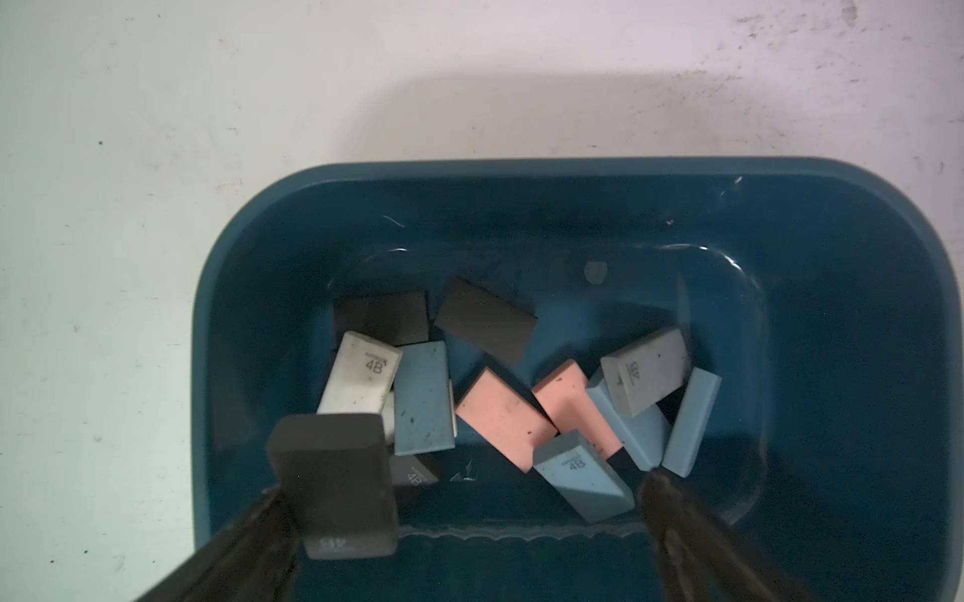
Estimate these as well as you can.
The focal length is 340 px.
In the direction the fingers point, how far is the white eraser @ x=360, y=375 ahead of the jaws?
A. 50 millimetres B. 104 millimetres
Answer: A. 50 millimetres
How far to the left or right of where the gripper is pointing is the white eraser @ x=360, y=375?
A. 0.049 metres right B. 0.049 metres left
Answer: B. 0.049 metres left
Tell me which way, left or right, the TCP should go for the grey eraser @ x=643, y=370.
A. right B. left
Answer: A. right
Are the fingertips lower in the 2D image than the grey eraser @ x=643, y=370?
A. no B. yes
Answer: B. yes
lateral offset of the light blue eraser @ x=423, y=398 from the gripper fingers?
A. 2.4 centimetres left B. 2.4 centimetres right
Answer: A. 2.4 centimetres left
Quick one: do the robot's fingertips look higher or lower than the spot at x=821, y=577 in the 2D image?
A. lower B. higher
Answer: B. higher
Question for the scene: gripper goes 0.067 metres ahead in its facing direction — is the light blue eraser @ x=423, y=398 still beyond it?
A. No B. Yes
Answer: A. No
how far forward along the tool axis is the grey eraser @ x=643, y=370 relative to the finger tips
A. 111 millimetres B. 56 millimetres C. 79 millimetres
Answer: B. 56 millimetres
